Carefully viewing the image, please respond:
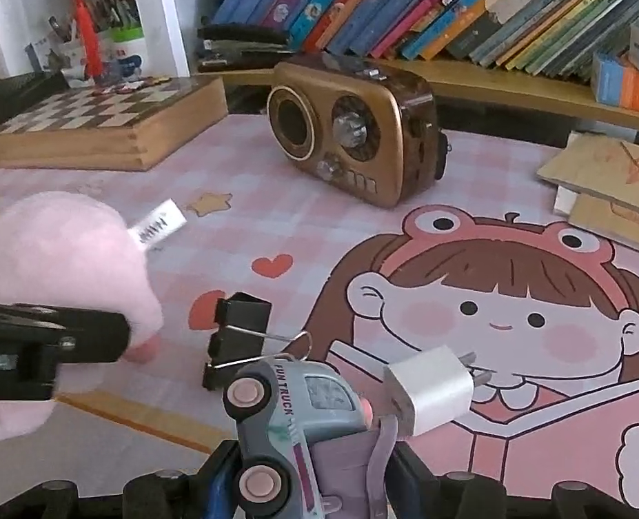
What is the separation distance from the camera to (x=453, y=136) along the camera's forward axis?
0.448 meters

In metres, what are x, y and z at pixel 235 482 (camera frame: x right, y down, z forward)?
(-0.019, 0.049, 0.106)

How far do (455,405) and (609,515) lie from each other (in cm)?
13.1

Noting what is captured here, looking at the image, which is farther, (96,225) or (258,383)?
(96,225)

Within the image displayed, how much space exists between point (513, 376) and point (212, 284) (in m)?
0.176

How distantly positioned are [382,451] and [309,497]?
0.067 ft

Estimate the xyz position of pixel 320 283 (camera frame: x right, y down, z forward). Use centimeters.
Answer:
(0.1, 1.4, 29.1)

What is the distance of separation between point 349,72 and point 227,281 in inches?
6.16

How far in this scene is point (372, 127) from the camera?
317 mm

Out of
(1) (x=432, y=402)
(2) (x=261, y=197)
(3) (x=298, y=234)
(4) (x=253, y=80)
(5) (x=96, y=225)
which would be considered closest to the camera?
(5) (x=96, y=225)

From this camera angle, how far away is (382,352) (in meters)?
0.244

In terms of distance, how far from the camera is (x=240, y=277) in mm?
303

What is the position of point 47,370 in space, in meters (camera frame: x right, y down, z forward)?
(-0.072, 0.027, 0.121)

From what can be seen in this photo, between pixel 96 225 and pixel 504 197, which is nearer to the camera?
pixel 96 225

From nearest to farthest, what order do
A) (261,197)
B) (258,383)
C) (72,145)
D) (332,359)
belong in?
(258,383) → (332,359) → (261,197) → (72,145)

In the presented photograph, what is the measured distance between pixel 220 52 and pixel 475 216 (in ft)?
1.257

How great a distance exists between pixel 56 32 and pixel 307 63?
631 millimetres

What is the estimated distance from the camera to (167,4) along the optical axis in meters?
0.505

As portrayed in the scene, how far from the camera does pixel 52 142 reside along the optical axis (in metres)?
0.474

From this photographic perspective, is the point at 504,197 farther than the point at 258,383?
Yes

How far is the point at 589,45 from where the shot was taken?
0.433 metres

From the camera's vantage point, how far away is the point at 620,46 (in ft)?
1.364

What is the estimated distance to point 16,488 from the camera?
0.192 meters
